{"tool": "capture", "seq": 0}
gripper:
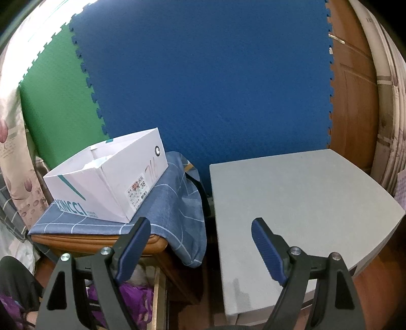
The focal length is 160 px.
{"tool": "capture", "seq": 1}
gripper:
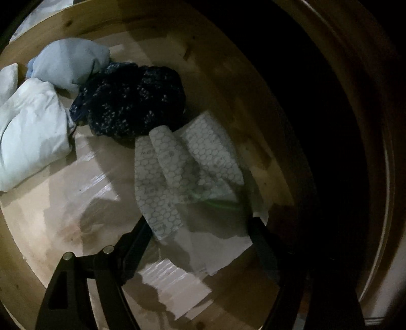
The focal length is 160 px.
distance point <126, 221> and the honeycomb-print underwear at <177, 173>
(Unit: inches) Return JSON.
{"estimate_in": 2.6}
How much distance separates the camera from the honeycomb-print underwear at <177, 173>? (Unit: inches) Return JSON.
{"estimate_in": 3.4}
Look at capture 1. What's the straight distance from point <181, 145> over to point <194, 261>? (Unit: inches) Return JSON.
{"estimate_in": 3.1}
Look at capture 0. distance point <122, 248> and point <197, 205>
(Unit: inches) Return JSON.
{"estimate_in": 15.0}
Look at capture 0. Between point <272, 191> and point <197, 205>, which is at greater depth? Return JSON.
{"estimate": "point <197, 205>"}
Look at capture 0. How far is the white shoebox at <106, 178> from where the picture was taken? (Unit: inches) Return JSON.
{"estimate_in": 8.2}
